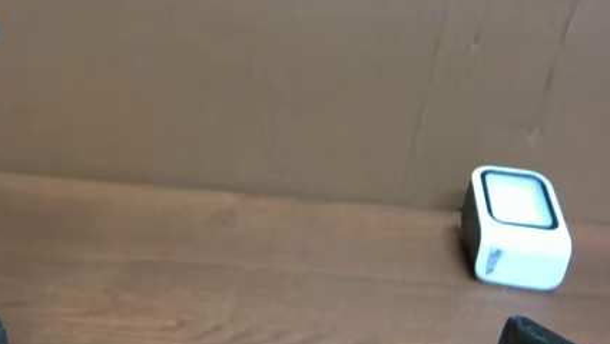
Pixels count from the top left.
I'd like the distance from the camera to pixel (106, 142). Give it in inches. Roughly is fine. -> Looks like 25 inches.
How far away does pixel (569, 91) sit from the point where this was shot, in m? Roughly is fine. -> Looks like 0.61 meters.
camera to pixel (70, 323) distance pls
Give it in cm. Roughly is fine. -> It's roughly 40 centimeters from the lens.
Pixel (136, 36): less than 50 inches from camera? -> Yep.
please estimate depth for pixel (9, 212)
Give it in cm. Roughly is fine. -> Approximately 55 centimeters.
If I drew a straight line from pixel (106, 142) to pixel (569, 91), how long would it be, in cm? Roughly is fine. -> 60 centimeters
